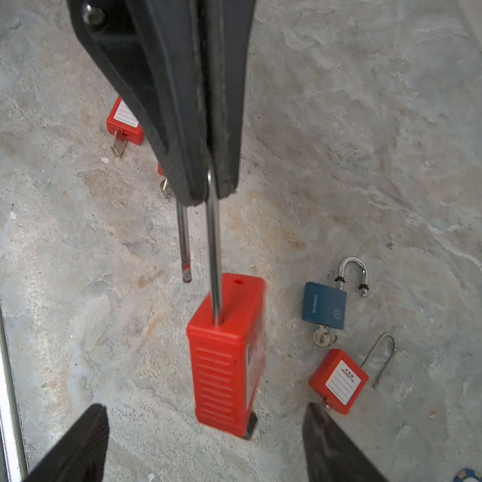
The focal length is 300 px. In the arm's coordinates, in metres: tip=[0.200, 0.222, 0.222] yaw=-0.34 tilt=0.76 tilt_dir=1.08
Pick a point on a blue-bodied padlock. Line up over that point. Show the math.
Blue-bodied padlock: at (325, 300)
Going straight down, the gripper lands at: (185, 411)
Gap right in the picture ≈ 0.171 m
Gap up in the picture ≈ 0.066 m
Picture right, in the arm's axes = (cos(yaw), sin(yaw)) = (cos(-0.34), sin(-0.34)) = (0.943, -0.333)
Picture up, in the arm's axes = (-sin(yaw), cos(yaw)) = (0.333, 0.943)
Move = gap right * picture right + gap up * picture up = 0.171 * (0.943, -0.333) + 0.066 * (0.333, 0.943) = (0.183, 0.005) m
Goal = tip + move = (0.200, 0.222) + (0.183, 0.005) = (0.383, 0.227) m
Length of the move = sqrt(0.183^2 + 0.005^2) = 0.183 m
Lined up to begin with (within 0.02 m)? 0.183 >= 0.02, so no
